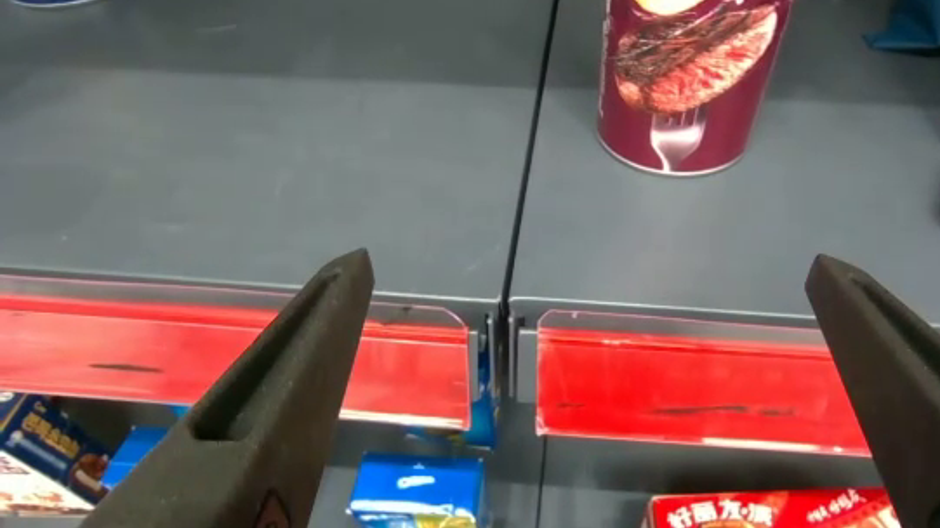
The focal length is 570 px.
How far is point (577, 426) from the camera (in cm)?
20.8
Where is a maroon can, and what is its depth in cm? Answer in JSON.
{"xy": [692, 28], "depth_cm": 20.2}
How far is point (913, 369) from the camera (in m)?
0.089
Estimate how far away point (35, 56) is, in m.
0.308
